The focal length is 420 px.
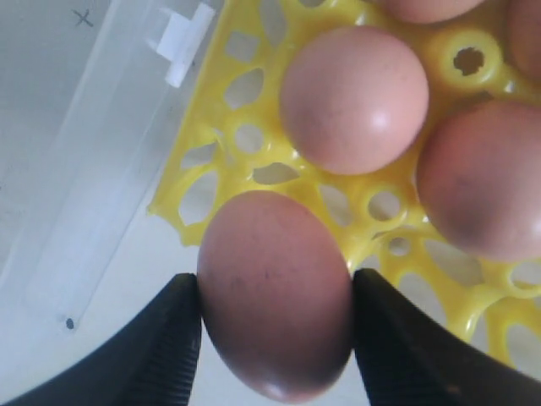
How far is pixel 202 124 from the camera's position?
0.497 feet

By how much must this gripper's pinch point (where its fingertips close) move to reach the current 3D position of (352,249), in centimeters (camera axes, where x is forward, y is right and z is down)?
(2.3, 2.7, -1.2)

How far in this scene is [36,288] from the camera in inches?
8.82

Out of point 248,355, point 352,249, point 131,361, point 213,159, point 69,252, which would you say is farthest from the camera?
point 69,252

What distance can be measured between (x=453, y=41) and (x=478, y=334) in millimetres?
131

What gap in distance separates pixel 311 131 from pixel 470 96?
0.05 m

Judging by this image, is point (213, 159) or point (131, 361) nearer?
point (131, 361)

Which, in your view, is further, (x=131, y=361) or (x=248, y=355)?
(x=248, y=355)

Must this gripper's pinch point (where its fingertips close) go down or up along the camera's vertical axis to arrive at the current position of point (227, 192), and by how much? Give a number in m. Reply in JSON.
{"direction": "up", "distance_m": 0.032}

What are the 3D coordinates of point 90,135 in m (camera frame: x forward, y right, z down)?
(0.195, -0.083, -0.024)

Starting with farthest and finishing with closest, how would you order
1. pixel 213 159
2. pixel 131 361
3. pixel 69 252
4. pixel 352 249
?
pixel 69 252 > pixel 213 159 > pixel 352 249 > pixel 131 361

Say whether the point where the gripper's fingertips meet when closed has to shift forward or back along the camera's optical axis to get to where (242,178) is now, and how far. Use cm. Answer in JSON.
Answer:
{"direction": "forward", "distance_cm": 2.4}

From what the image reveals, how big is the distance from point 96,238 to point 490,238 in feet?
0.58

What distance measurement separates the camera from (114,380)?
0.07 m

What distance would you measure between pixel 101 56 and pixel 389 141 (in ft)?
0.45

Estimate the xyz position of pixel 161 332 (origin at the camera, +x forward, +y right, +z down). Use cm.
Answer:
(8.6, -2.2, 3.0)

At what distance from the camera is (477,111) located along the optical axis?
4.51 inches

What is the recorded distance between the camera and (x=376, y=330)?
96 mm

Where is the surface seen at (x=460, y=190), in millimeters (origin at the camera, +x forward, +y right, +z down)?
(106, 48, 1)

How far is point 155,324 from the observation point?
0.09 meters

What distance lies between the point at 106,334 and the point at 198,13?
17.2 centimetres

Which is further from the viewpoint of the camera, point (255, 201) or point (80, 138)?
point (80, 138)

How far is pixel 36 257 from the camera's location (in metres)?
0.22

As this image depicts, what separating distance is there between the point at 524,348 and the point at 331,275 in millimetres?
133

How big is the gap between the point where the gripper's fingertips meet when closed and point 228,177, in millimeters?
50

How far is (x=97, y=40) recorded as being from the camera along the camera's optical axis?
18.3 centimetres

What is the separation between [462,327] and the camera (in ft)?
0.48
